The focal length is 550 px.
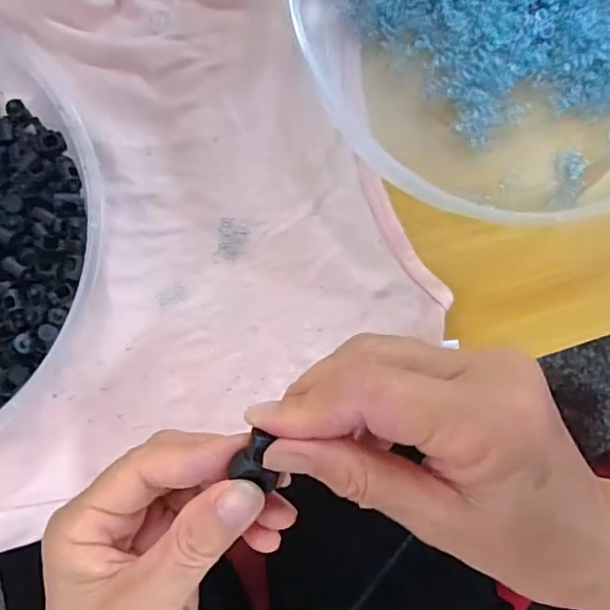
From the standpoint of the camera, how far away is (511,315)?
0.314 metres

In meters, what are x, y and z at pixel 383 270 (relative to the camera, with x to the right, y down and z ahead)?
(0.041, -0.017, 0.303)

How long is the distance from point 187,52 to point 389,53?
11.3 centimetres

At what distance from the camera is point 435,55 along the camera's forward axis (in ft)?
1.066

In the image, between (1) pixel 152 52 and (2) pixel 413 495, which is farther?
(1) pixel 152 52

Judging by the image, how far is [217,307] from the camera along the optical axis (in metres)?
0.286

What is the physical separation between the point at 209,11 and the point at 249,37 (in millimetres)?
28

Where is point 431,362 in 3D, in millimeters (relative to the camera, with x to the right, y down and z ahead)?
(39, 19, 174)

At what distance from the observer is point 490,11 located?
32.8 cm

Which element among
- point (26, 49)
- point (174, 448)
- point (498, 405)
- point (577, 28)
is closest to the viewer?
point (498, 405)

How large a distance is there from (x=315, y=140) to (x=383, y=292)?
0.091 meters

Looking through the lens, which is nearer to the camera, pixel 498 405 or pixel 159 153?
pixel 498 405

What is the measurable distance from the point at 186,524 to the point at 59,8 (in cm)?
27.7

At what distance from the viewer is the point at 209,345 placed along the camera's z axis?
0.918 ft

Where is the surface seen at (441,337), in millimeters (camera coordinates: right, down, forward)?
(71, 18, 294)

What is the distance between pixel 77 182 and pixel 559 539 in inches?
9.90

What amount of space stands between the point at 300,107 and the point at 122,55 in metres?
0.103

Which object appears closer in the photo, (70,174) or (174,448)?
(174,448)

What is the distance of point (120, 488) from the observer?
19.1 centimetres

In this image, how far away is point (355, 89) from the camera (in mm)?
321

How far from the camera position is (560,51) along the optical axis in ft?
1.090

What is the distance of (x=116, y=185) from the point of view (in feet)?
0.958

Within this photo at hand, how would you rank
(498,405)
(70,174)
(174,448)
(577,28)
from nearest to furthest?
(498,405), (174,448), (70,174), (577,28)
